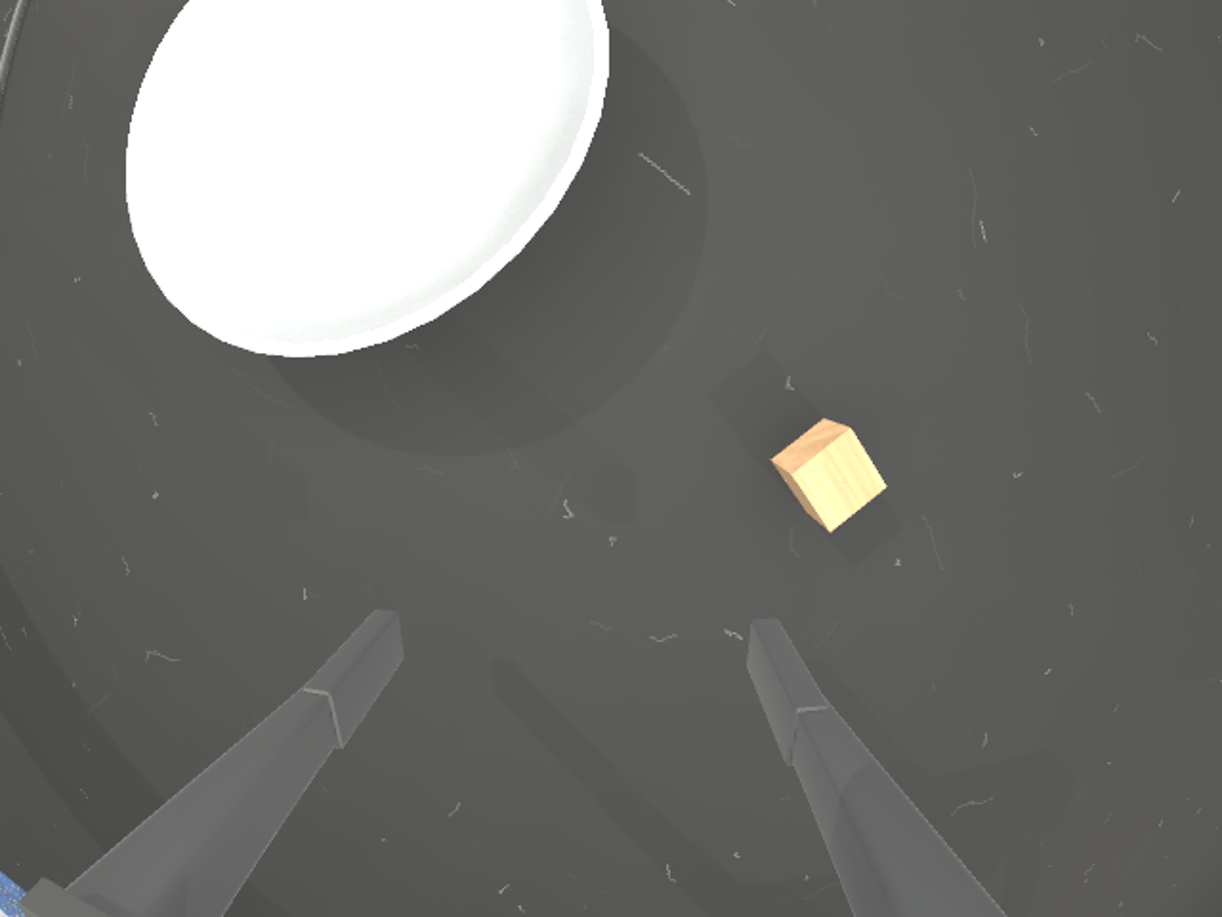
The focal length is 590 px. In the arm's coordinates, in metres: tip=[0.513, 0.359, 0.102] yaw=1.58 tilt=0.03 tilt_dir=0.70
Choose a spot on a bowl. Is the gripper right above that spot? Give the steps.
Bowl: at (354, 157)
Where the gripper would land: (577, 592)
Error right in the image ≈ -0.061 m
Error up in the image ≈ 0.121 m
Image right, in the arm's axes = (cos(yaw), sin(yaw)) = (cos(1.58), sin(1.58)) = (-0.009, 1.000)
Image up, in the arm's axes = (-sin(yaw), cos(yaw)) = (-1.000, -0.009)
Move = error right × image right + error up × image up = -0.061 × (-0.009, 1.000) + 0.121 × (-1.000, -0.009) = (-0.120, -0.062) m
Goal = tip + move = (0.513, 0.359) + (-0.120, -0.062) = (0.393, 0.297) m
Distance to move = √((-0.120)² + (-0.062)²) = 0.135 m
Lined up (within 0.02 m)? 0.135 ≥ 0.02, so no
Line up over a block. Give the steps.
Block: at (829, 472)
Where the gripper would land: (577, 592)
Error right in the image ≈ 0.061 m
Error up in the image ≈ 0.038 m
Image right, in the arm's axes = (cos(yaw), sin(yaw)) = (cos(1.58), sin(1.58)) = (-0.009, 1.000)
Image up, in the arm's axes = (-sin(yaw), cos(yaw)) = (-1.000, -0.009)
Move = error right × image right + error up × image up = 0.061 × (-0.009, 1.000) + 0.038 × (-1.000, -0.009) = (-0.039, 0.061) m
Goal = tip + move = (0.513, 0.359) + (-0.039, 0.061) = (0.474, 0.420) m
Distance to move = √((-0.039)² + 0.061²) = 0.072 m
Lined up to begin with (within 0.02 m)? 0.072 ≥ 0.02, so no
